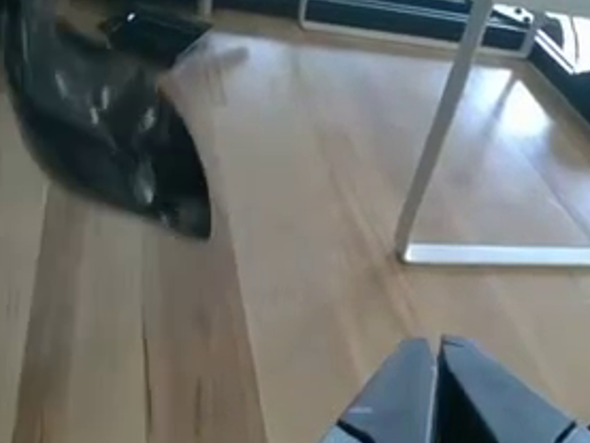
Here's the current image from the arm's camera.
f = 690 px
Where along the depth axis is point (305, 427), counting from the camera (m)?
0.268 m
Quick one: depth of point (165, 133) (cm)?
27.6 cm
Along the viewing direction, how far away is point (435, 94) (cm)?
54.7 cm
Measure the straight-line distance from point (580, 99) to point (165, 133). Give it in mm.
434 mm
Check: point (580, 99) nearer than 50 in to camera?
yes
